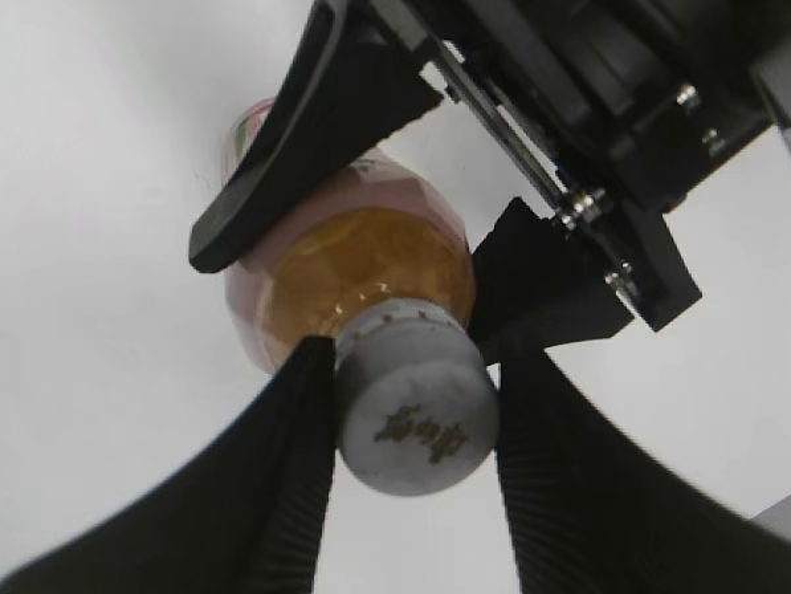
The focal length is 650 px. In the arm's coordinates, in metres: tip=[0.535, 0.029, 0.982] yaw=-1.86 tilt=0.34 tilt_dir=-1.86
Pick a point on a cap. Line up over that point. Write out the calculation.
Cap: pixel (416, 415)
Going straight down, the gripper lands at: (419, 387)
Gap right in the picture ≈ -0.004 m
Gap up in the picture ≈ 0.001 m
Picture right, in the arm's axes = (cos(yaw), sin(yaw)) = (cos(-1.86), sin(-1.86)) = (-0.285, -0.958)
Picture up, in the arm's axes = (-sin(yaw), cos(yaw)) = (0.958, -0.285)
Move = gap right * picture right + gap up * picture up = -0.004 * (-0.285, -0.958) + 0.001 * (0.958, -0.285) = (0.002, 0.004) m
Goal = tip + move = (0.535, 0.029) + (0.002, 0.004) = (0.537, 0.033) m
Length of the move = sqrt(0.002^2 + 0.004^2) = 0.004 m
Lined up already (within 0.02 m)? 0.004 < 0.02, so yes
